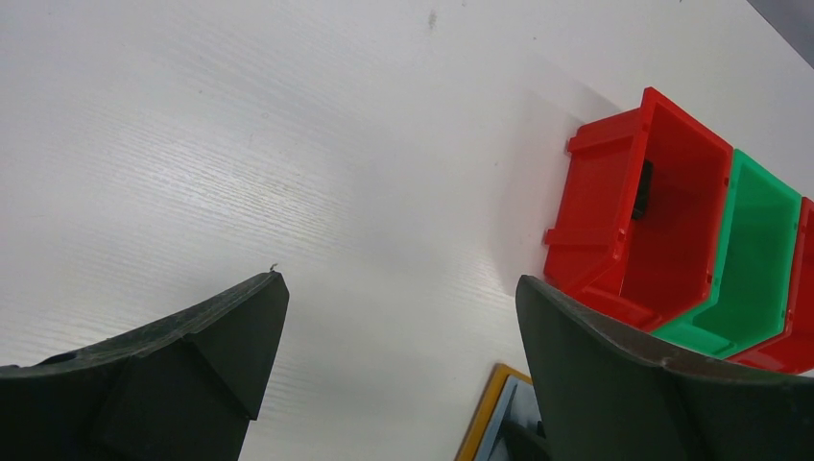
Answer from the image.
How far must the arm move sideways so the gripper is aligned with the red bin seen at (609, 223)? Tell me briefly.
Probably 153 mm to the right.
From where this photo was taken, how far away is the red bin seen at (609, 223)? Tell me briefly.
Roughly 316 mm.
